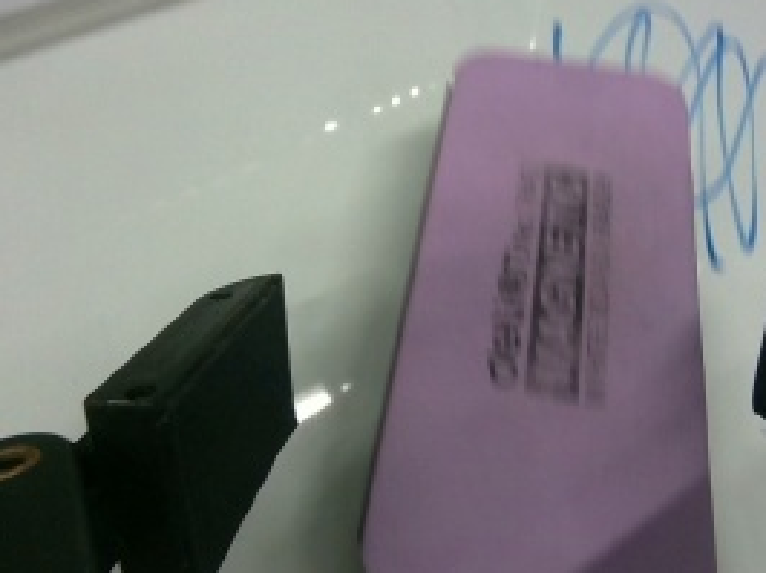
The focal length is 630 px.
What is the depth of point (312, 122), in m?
0.161
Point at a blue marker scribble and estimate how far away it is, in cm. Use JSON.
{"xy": [715, 47], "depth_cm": 18.6}
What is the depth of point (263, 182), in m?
0.151
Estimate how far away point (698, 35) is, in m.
0.188
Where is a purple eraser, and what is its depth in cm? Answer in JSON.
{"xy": [539, 513], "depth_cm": 9.1}
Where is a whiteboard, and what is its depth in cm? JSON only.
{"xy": [177, 154], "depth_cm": 15.4}
